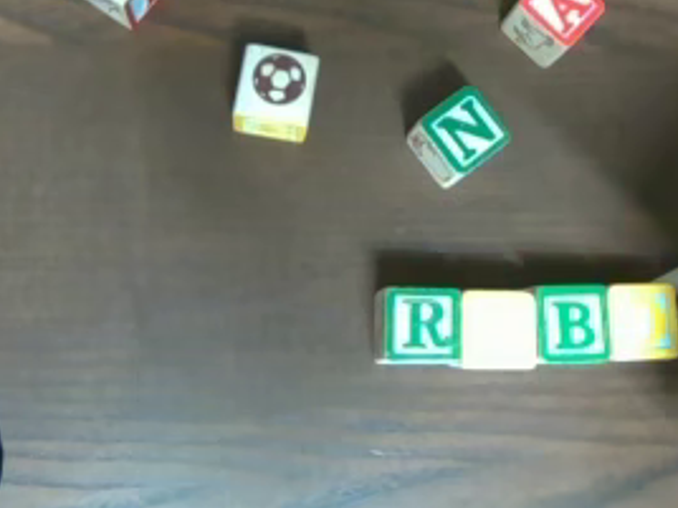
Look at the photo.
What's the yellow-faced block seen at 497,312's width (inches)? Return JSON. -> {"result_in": 1.1}
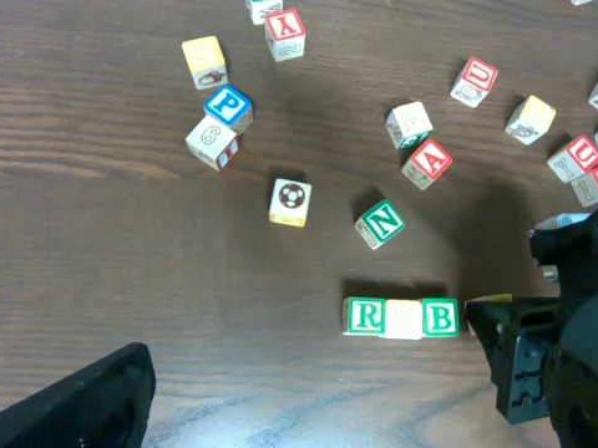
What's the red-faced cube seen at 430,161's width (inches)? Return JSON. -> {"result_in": 1.6}
